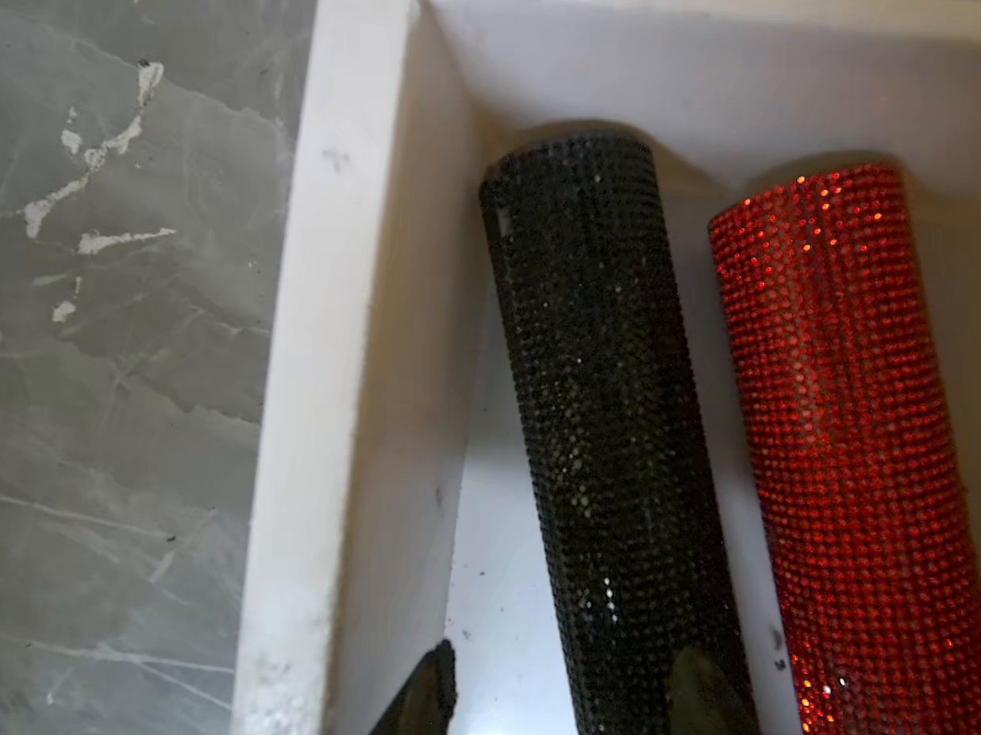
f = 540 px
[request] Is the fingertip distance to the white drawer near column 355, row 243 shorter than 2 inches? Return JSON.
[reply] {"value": false}
